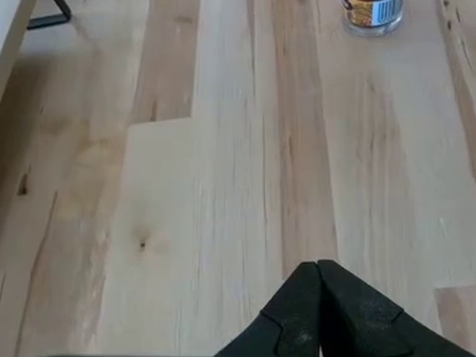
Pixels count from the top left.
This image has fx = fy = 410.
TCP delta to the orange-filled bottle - Right: 52 millimetres, up: 87 millimetres, forward: 188 millimetres
